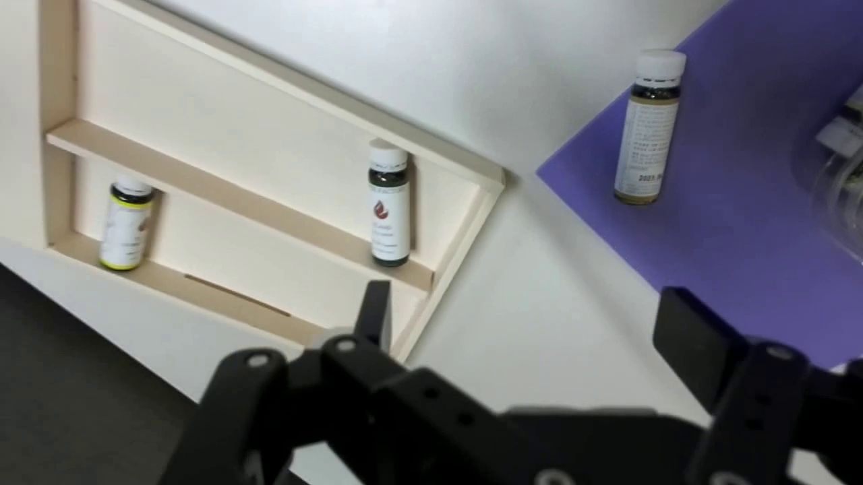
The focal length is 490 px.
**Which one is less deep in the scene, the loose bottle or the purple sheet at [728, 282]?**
The loose bottle.

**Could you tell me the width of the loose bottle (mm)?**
25mm.

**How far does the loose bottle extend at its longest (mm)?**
83mm.

